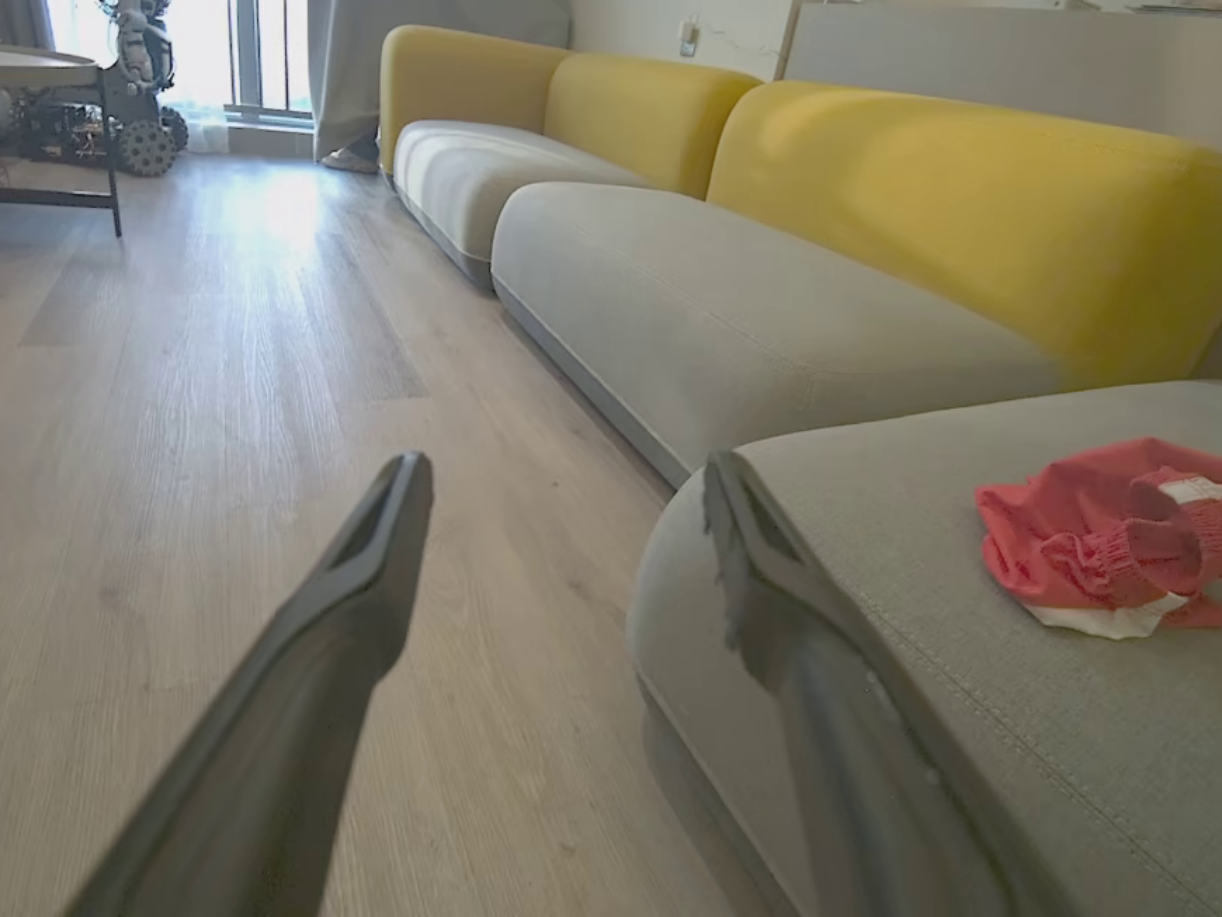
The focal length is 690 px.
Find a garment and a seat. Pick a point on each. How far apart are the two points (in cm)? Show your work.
Garment: pixel (1142, 518), depth: about 41.7 cm
Seat: pixel (468, 163), depth: about 194.8 cm
Difference across the image: about 99.2 cm
Depth difference = 194.8 - 41.7 = 153.1 cm
Straight-line distance = sqrt(difference across the image^2 + depth difference^2) = sqrt(99.2^2 + 153.1^2) = 182.4 cm
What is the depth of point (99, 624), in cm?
74.0
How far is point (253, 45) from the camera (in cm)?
334.6
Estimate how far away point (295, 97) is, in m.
3.495
